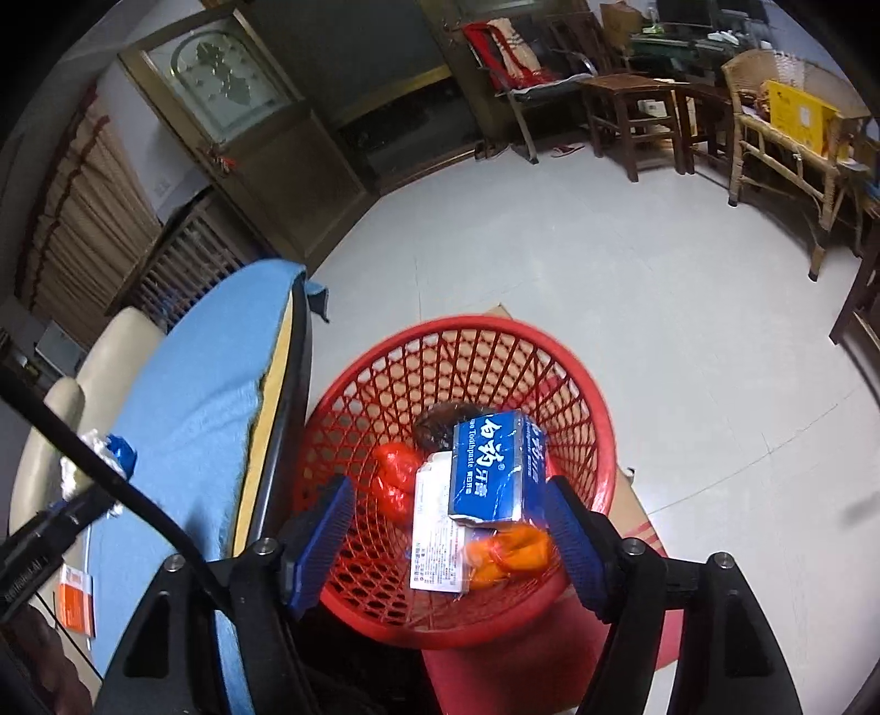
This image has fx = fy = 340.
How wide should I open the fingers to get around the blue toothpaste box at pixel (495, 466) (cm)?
7.4 cm

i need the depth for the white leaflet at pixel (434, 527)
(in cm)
25.7 cm

